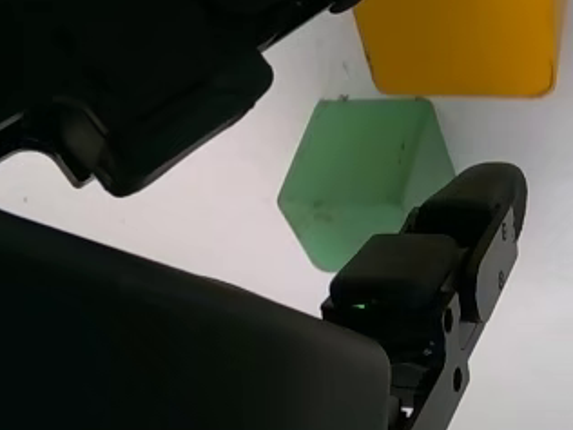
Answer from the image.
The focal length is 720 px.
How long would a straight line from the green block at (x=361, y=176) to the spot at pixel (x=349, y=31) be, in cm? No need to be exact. 5
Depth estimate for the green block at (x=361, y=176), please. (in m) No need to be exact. 0.24
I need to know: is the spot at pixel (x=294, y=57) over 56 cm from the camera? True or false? False.
